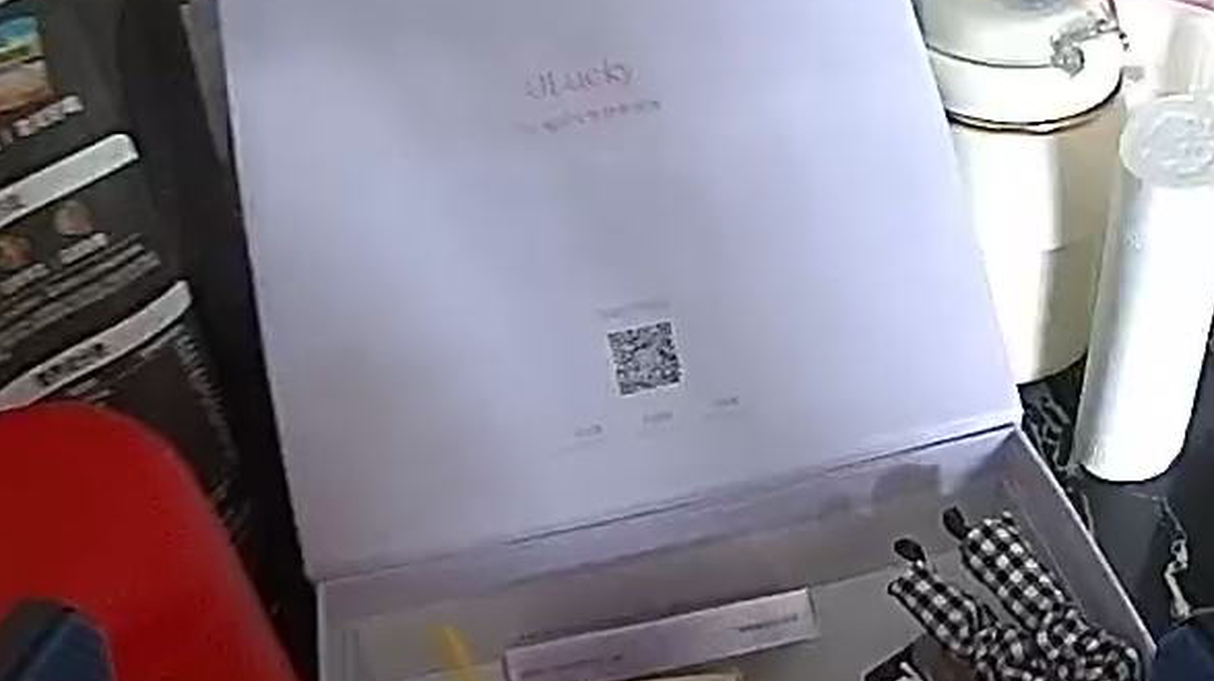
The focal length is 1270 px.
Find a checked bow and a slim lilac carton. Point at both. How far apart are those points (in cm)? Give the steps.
Checked bow: at (1039, 655), depth ~ 32.2 cm
Slim lilac carton: at (657, 638), depth ~ 34.3 cm
Gap across the image ~ 10.5 cm
Depth gap = 34.3 - 32.2 = 2.1 cm
Total distance = sqrt(gap across the image**2 + depth gap**2) = sqrt(10.5**2 + 2.1**2) = 10.7 cm
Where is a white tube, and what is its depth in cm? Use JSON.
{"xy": [1153, 294], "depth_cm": 37.9}
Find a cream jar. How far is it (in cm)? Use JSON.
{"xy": [1018, 128], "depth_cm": 40.1}
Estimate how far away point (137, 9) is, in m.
0.322
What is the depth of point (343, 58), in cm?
39.6
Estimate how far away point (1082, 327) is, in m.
0.445
